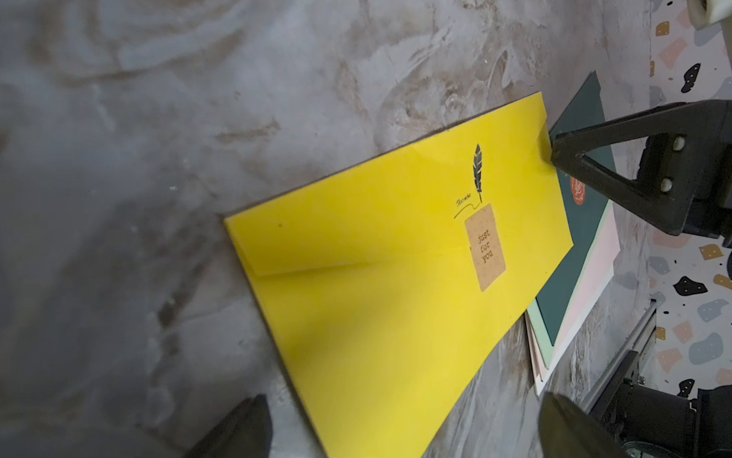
(1) Please report the distance between the lens and the point at (228, 326).
(A) 48mm
(B) 95mm
Solution: B
(2) Could you tell me how far apart the point at (383, 387) and the point at (338, 52) really are?
(A) 228mm
(B) 113mm
(C) 56mm
Solution: B
(3) Is the point at (383, 387) located more distant from the camera compared to the point at (642, 118)?
(A) No
(B) Yes
Solution: A
